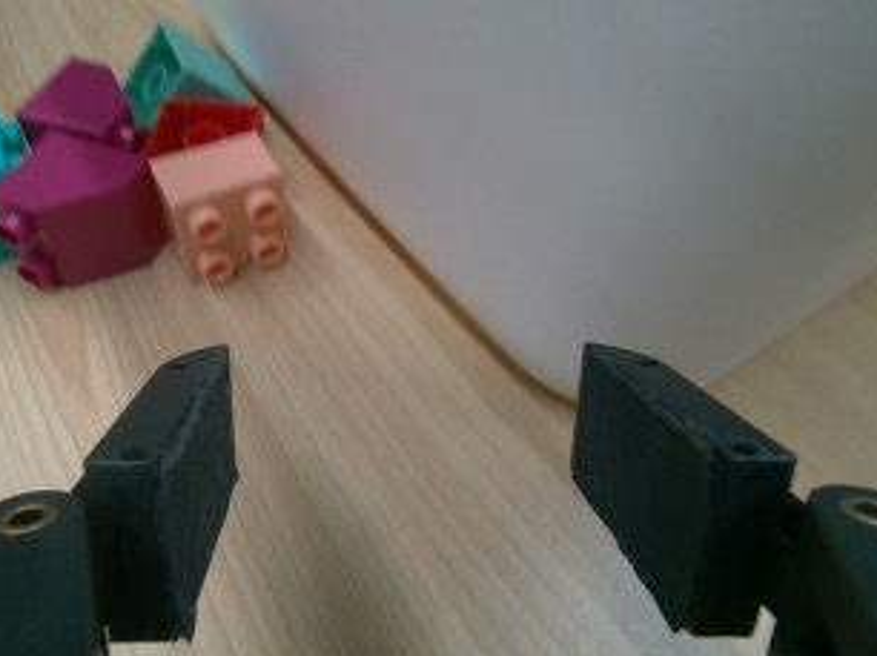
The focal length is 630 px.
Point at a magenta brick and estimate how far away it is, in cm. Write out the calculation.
Location: (81, 107)
Edges: (27, 100), (127, 103)
Apparent size = √((127 − 27)² + (103 − 100)²) = 100 px
Actual size ≈ 2.9 cm
Distance from the camera = focal length × actual size / apparent size = 630 × 2.9 / 100 = 18.3 cm
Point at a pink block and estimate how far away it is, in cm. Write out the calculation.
Location: (219, 179)
Edges: (208, 144), (246, 264)
Apparent size = √((246 − 208)² + (264 − 144)²) = 126 px
Actual size ≈ 3.5 cm
Distance from the camera = focal length × actual size / apparent size = 630 × 3.5 / 126 = 17.5 cm
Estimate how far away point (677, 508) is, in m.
0.070
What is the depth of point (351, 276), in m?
0.191
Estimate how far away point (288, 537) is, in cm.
14.5
